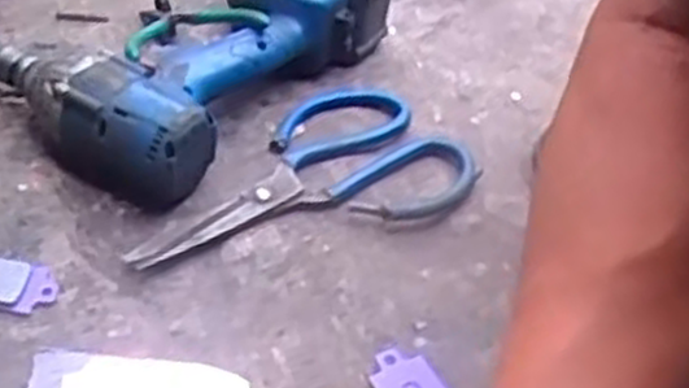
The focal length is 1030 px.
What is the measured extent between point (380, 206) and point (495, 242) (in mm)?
67

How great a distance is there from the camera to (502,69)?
732 millimetres

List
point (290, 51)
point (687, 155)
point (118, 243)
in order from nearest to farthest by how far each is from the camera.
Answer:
1. point (687, 155)
2. point (118, 243)
3. point (290, 51)

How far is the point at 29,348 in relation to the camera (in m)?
0.51

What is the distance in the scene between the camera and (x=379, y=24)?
686mm

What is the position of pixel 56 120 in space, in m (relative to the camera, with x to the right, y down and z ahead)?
(-0.170, -0.044, 0.598)

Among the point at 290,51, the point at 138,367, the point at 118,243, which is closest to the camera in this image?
the point at 138,367

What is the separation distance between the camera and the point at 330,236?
592 mm

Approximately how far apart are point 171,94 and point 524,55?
0.901 ft

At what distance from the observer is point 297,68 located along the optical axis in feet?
2.18

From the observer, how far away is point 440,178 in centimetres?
63.1

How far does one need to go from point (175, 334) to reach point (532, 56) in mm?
351

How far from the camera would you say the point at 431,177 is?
2.071 feet

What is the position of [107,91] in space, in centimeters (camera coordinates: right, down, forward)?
(-13.5, -5.8, 57.7)

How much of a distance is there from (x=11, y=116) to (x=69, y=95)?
81 mm

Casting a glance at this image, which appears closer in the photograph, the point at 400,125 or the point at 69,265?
the point at 69,265

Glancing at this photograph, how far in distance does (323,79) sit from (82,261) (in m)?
0.21

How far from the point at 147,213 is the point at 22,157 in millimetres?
86

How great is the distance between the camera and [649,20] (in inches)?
13.72

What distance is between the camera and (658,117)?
339mm

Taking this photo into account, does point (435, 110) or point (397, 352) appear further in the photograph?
point (435, 110)

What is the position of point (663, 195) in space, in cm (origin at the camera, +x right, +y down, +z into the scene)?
(9.8, 0.0, 33.8)

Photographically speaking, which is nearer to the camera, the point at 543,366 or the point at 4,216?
the point at 543,366
